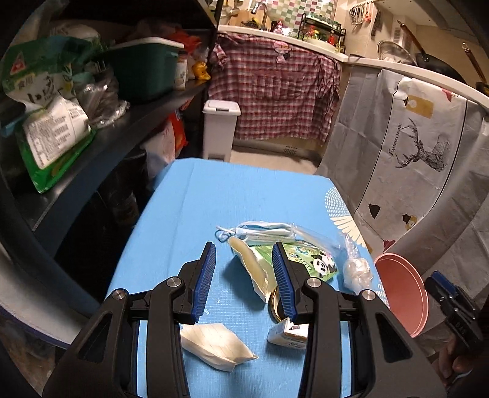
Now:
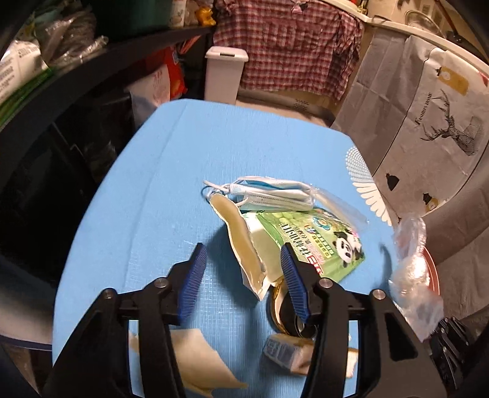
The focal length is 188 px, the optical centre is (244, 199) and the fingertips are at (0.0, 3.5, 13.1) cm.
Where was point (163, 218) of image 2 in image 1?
[189, 252]
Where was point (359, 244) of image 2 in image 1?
[332, 262]
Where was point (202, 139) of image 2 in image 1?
[210, 194]
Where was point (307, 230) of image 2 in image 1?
[291, 255]
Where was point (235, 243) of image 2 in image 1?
[248, 266]
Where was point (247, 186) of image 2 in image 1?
[247, 229]
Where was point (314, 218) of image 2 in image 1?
[296, 247]
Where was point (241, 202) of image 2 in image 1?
[244, 239]
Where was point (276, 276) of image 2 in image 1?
[272, 285]
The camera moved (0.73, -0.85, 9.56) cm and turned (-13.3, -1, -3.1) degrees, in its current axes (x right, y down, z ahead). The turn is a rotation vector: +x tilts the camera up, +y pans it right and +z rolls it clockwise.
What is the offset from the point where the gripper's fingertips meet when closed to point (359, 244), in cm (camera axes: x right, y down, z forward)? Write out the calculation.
Same point in image 1: (332, 262)
Lens distortion: too large to triangulate
Depth by eye ≈ 19.7 cm
Right of the camera ≈ 14.2 cm
Down from the camera ≈ 5.6 cm
From the fingertips = (right, down, depth) - fingertips = (14.2, 5.6, 19.7) - (0.0, 3.5, 13.1) = (14.2, 2.1, 6.6) cm
Between the fingers? no
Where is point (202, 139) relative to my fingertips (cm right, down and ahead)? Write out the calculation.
Same point in image 1: (210, 194)
Lens distortion: too large to triangulate
Depth by eye ≈ 28.6 cm
Right of the camera ≈ -6.8 cm
Down from the camera ≈ -9.5 cm
From the fingertips = (right, down, depth) - fingertips = (-6.8, -9.5, 28.6) - (0.0, 3.5, 13.1) = (-6.8, -13.0, 15.5) cm
Between the fingers? no
